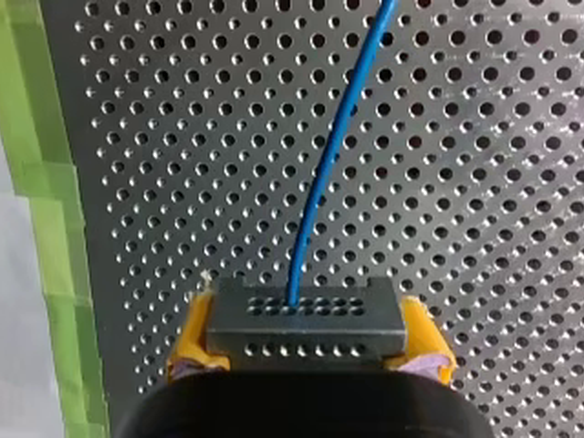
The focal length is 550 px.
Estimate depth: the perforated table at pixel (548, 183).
33.9 cm
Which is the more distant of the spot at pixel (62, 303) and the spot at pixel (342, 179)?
the spot at pixel (62, 303)
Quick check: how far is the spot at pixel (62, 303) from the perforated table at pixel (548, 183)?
36.4 cm
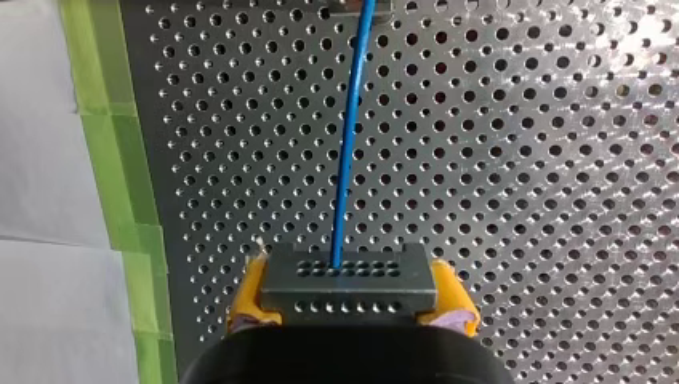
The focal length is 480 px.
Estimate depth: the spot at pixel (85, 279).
44.6 cm
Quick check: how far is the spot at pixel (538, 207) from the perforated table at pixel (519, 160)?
3.9 cm
